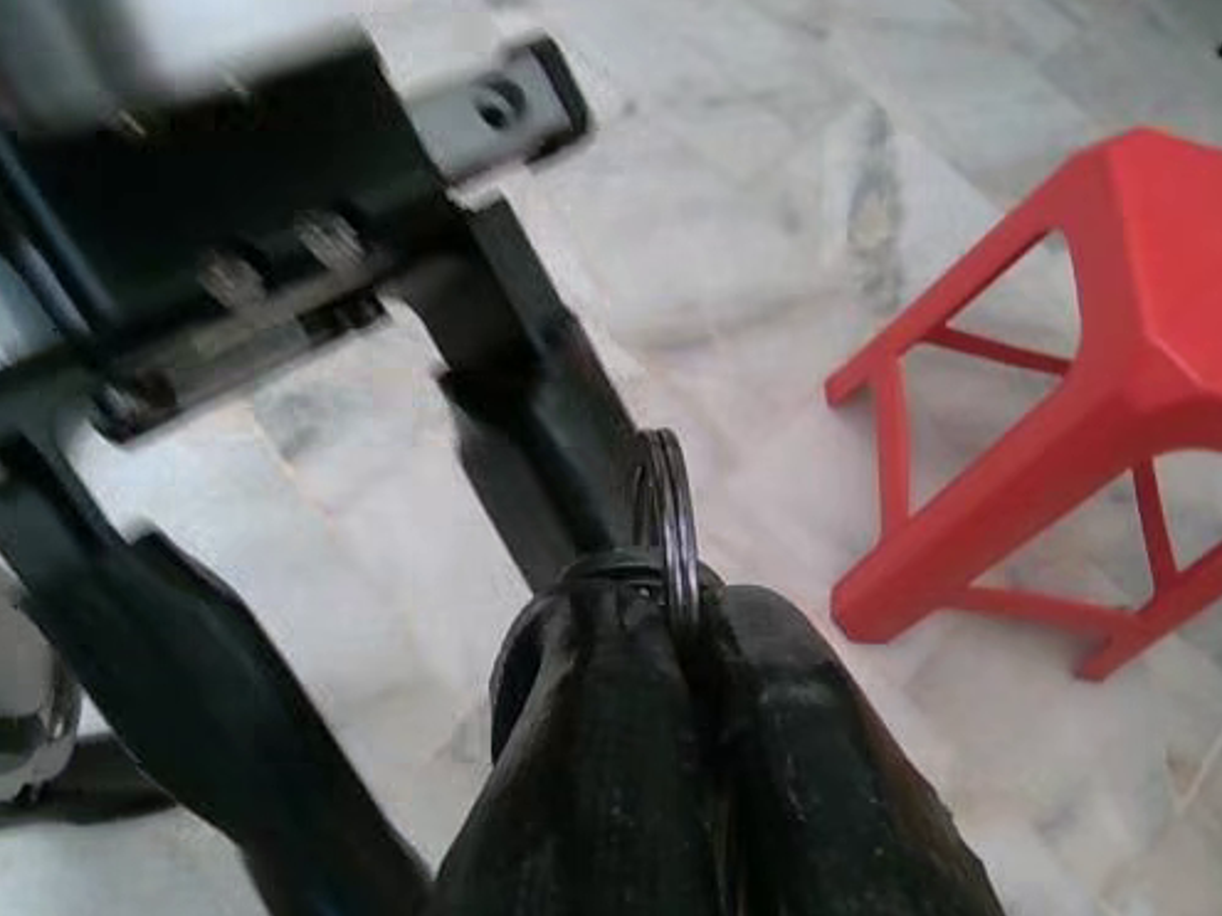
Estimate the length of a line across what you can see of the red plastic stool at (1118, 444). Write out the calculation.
True span: about 38.5 cm
Edge pixels: (980, 242), (1221, 594)
Apparent span = sqrt((1221 - 980)^2 + (594 - 242)^2) = 427 px
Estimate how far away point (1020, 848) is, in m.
0.95
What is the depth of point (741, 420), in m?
1.07
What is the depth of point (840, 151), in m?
1.31
